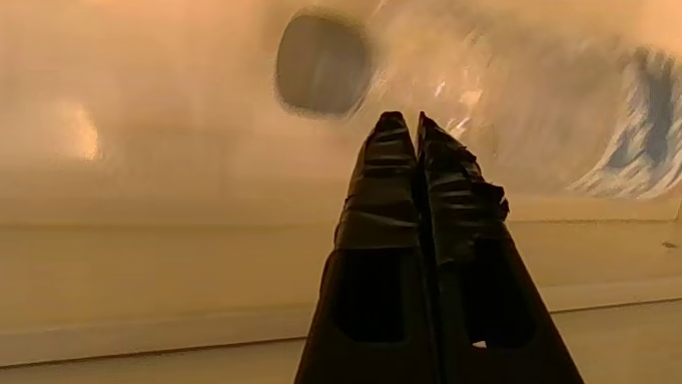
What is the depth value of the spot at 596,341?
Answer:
roughly 23.5 centimeters
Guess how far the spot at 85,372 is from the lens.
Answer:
roughly 17.5 centimeters
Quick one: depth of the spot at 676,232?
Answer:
roughly 36.7 centimeters
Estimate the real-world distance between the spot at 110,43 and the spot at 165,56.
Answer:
roughly 1.9 centimeters
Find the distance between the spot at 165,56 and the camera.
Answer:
roughly 22.6 centimeters
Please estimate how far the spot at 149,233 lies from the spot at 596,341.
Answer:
roughly 16.9 centimeters
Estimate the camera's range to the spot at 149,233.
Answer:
roughly 23.8 centimeters
